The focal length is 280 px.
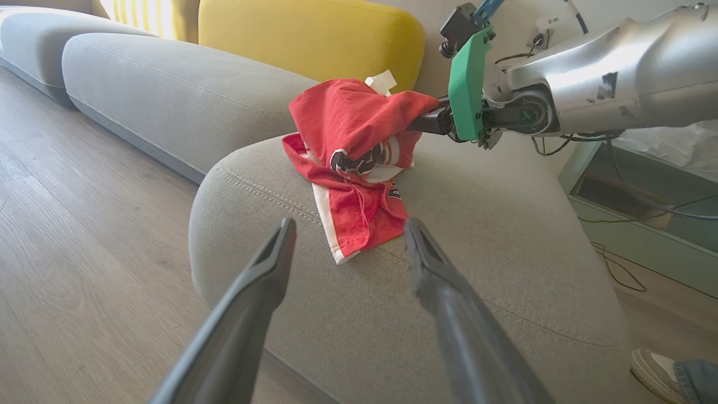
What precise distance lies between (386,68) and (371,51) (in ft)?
0.28

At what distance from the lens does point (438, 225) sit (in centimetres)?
32.3

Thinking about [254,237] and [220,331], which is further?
[254,237]

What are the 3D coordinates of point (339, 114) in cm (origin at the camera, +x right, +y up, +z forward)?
(-2.0, 9.1, 31.5)

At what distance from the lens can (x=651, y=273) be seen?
109.7cm

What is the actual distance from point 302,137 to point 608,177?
1.41m

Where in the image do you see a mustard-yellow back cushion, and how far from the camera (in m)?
(314, 33), 1.161 m

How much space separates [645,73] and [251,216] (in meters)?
0.39

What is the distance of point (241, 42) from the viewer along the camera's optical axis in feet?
4.47

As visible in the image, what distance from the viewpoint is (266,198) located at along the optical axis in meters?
0.34

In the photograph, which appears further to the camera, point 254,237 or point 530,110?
point 254,237

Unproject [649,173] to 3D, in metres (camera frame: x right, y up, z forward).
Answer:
(1.202, 0.086, 1.070)

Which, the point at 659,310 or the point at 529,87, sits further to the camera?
the point at 659,310

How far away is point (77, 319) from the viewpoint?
18.54 inches

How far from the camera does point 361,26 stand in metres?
1.06

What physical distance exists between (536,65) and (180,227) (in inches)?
32.86

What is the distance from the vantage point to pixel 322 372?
1.160 ft

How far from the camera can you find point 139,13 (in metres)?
1.66
